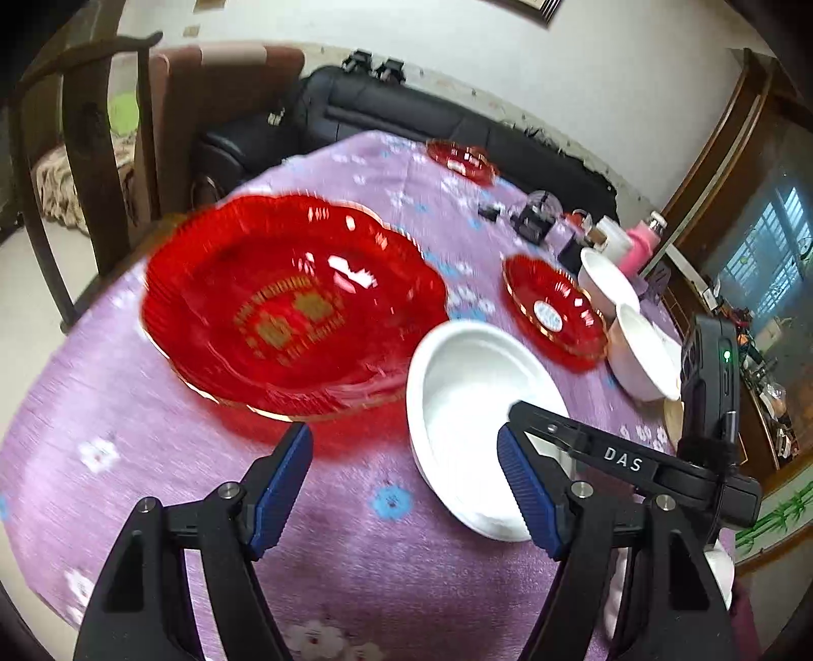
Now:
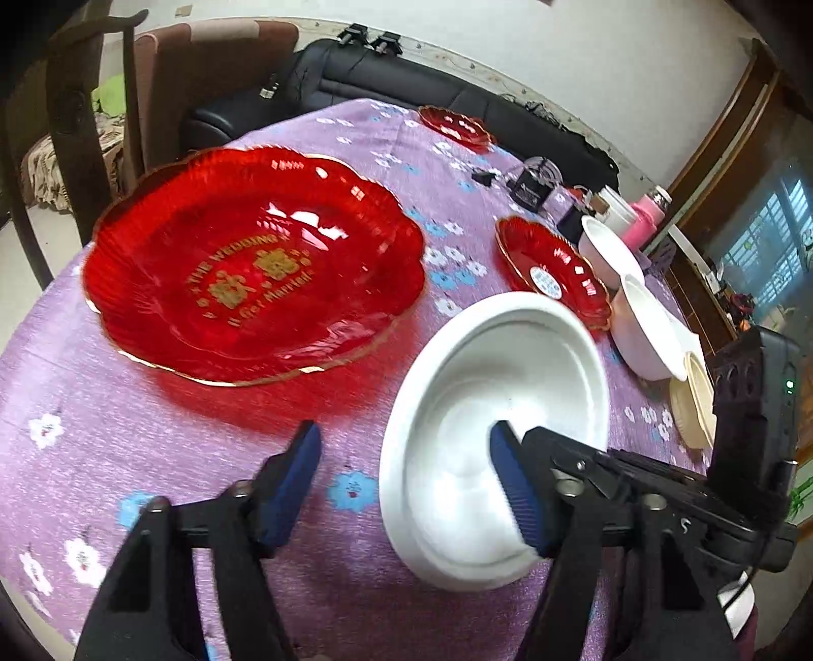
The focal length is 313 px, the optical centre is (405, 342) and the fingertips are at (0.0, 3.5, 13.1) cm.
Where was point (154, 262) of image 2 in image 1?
[200, 300]
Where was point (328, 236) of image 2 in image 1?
[358, 281]
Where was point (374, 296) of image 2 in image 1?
[404, 339]
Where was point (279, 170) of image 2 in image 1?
[309, 217]
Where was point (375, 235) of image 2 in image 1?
[400, 282]
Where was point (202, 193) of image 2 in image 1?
[238, 236]
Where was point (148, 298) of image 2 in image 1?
[199, 334]
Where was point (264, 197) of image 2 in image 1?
[296, 241]
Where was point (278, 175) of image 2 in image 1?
[309, 222]
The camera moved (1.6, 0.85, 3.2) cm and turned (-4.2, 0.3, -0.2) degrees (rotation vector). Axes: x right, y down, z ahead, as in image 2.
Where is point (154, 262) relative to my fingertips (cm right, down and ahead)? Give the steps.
Same point in image 1: (200, 300)
Lens distortion: too large to triangulate
Depth by eye ≈ 14.4 cm
Right of the camera ≈ -15.8 cm
Down from the camera ≈ -5.1 cm
From the fingertips = (right, down, depth) − fingertips = (-15.8, -5.1, 14.4) − (0.0, 3.5, 13.1) = (-15.8, -8.6, 1.3) cm
Would the fingertips close on that exact spot? no
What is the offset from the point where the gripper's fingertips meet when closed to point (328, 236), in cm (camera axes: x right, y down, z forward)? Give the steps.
Same point in image 1: (358, 281)
Lens distortion: too large to triangulate
Depth by eye ≈ 21.8 cm
Right of the camera ≈ -5.7 cm
Down from the camera ≈ -7.9 cm
From the fingertips = (right, down, depth) − fingertips = (-5.7, -7.9, 21.8) − (0.0, 3.5, 13.1) = (-5.7, -11.4, 8.7) cm
Would the fingertips close on that exact spot? no
